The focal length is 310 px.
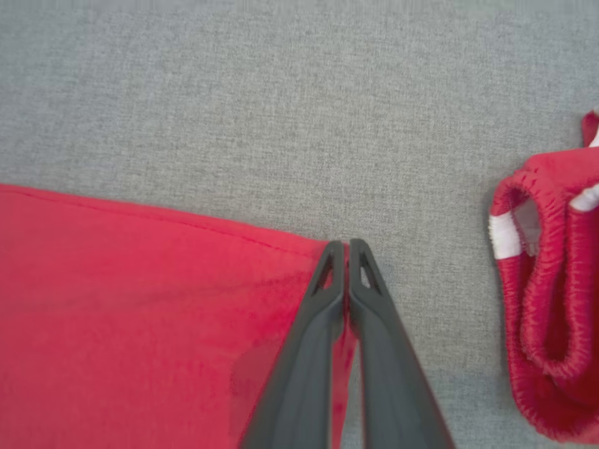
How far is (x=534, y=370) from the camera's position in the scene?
127 millimetres

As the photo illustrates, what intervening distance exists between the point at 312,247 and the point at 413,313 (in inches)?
2.27

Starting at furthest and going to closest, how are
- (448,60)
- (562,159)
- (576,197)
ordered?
(448,60)
(562,159)
(576,197)

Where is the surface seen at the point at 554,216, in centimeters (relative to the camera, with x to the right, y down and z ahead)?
(10.4, -0.3, 11.4)

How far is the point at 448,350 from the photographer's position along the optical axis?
139 millimetres

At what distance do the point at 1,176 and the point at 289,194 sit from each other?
142mm

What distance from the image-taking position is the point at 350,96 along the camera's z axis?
0.515 ft

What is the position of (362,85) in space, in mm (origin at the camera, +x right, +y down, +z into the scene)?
(33, -73, 158)

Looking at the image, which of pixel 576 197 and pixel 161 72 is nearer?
pixel 576 197

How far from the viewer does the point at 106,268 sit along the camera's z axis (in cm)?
14.8

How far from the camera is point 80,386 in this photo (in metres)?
0.14

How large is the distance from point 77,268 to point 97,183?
41 mm

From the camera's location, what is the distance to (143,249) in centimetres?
14.8

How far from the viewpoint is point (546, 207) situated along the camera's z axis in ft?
0.37

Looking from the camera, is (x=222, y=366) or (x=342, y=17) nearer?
(x=222, y=366)

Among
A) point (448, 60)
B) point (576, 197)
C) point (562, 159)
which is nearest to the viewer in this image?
point (576, 197)

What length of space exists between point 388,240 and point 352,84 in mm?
84

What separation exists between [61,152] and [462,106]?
20.5 cm

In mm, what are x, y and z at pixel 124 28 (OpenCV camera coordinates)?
(-94, -105, 170)

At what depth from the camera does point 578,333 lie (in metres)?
0.11

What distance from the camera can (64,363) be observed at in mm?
144

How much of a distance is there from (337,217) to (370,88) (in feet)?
0.23

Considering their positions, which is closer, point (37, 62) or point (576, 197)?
point (576, 197)
